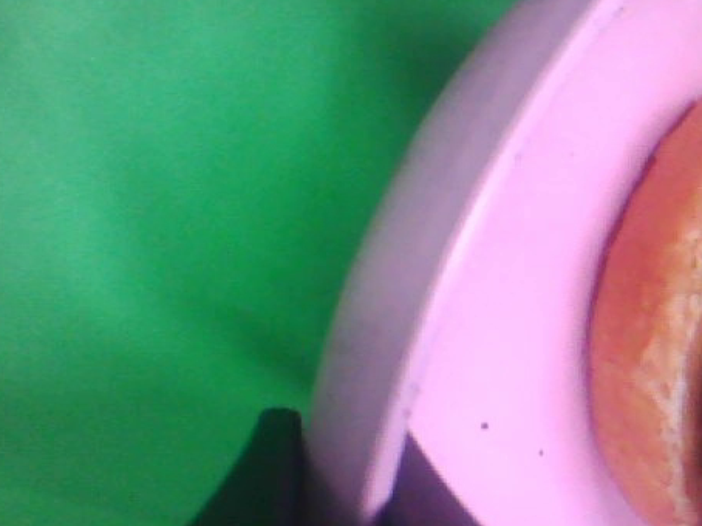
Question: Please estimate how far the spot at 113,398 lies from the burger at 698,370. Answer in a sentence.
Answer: Going straight from the spot at 113,398 to the burger at 698,370 covers 135 millimeters.

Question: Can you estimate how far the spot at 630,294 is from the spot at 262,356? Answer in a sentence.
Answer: The real-world distance between the spot at 262,356 and the spot at 630,294 is approximately 109 millimeters.

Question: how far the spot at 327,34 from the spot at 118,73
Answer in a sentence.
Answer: A straight line from the spot at 327,34 to the spot at 118,73 would be 58 millimeters long.

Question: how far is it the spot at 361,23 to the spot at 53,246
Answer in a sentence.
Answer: Going straight from the spot at 361,23 to the spot at 53,246 covers 101 millimeters.

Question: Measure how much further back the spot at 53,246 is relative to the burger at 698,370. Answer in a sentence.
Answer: With the burger at 698,370 set to zero depth, the spot at 53,246 sits at 36 millimeters.

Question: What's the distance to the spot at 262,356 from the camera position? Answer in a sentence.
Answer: Along the camera's viewing axis, the spot at 262,356 is 221 millimeters out.

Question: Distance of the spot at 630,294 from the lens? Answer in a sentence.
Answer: In this image, the depth of the spot at 630,294 is roughly 148 millimeters.

